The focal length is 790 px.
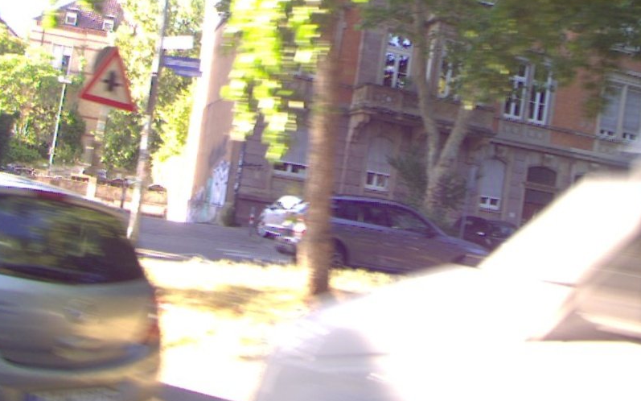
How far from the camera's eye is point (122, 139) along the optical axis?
69308 millimetres

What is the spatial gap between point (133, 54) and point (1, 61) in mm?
13242

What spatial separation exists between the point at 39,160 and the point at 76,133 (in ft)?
25.1

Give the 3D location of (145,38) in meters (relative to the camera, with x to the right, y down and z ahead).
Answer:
(-14.94, -13.31, 67.28)

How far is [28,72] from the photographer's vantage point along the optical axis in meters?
70.2

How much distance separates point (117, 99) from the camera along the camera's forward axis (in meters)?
9.61

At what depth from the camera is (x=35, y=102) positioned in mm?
69065

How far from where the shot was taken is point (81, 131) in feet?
251

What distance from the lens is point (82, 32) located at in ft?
258

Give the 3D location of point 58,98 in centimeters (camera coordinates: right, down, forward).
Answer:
(-2355, -881, 7085)

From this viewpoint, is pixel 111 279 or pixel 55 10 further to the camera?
pixel 55 10

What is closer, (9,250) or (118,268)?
(9,250)

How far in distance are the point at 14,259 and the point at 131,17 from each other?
6785 cm

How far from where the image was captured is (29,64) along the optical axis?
71813 millimetres

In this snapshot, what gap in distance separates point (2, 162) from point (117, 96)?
526 inches

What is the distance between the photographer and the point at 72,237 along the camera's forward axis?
396 centimetres

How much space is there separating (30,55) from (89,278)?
73589 mm

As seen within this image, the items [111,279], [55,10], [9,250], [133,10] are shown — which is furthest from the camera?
[133,10]

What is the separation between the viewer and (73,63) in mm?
78711

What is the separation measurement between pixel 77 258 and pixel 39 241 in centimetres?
31

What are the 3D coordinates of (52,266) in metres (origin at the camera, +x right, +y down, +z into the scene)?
(-1.31, 0.30, 3.86)

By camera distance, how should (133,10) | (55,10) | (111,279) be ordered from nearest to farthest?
(111,279), (55,10), (133,10)

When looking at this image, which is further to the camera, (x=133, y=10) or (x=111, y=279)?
(x=133, y=10)
